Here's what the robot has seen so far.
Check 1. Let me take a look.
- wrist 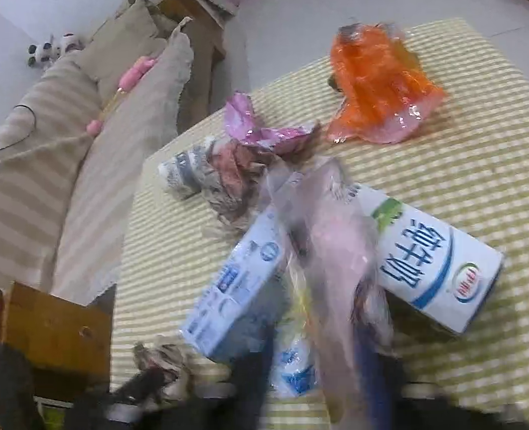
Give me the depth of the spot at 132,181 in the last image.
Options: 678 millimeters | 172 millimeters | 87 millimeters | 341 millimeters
678 millimeters
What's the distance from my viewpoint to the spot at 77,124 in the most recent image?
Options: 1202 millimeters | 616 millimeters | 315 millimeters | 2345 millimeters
1202 millimeters
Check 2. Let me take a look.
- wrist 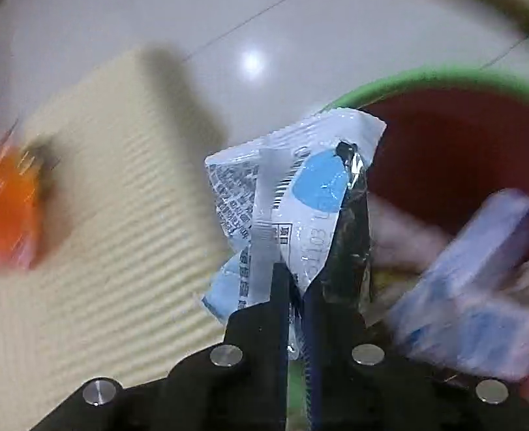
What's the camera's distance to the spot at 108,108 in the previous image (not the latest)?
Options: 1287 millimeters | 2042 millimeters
1287 millimeters
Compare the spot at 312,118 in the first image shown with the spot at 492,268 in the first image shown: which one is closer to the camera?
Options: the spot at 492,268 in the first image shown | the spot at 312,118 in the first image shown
the spot at 492,268 in the first image shown
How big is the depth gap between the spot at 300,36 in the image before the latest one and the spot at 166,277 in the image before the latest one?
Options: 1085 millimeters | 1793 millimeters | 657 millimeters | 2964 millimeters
1085 millimeters
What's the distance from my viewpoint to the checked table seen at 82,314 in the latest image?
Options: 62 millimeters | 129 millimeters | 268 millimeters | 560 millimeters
268 millimeters
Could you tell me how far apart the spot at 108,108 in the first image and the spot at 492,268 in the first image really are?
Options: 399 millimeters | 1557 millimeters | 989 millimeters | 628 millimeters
1557 millimeters
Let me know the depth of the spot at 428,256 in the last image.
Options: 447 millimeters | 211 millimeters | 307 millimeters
307 millimeters
